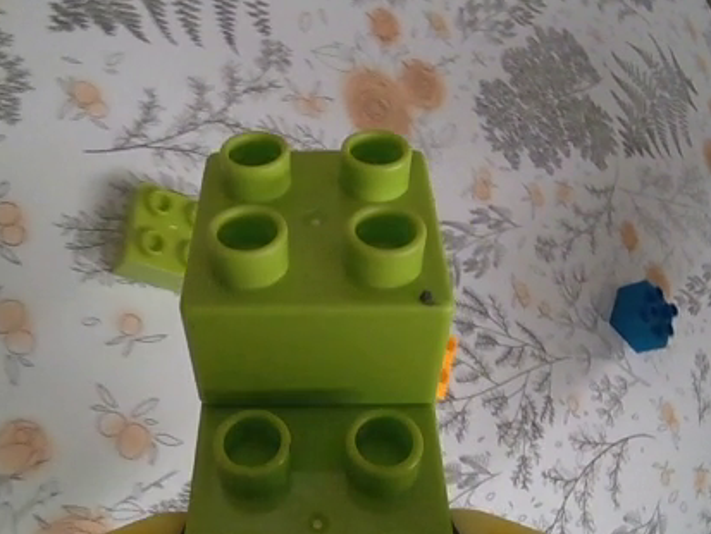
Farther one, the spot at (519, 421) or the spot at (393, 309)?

spot at (519, 421)

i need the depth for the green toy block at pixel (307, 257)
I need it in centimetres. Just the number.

8.3

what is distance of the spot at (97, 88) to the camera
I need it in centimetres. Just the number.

26.4

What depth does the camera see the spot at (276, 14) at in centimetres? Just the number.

33.4

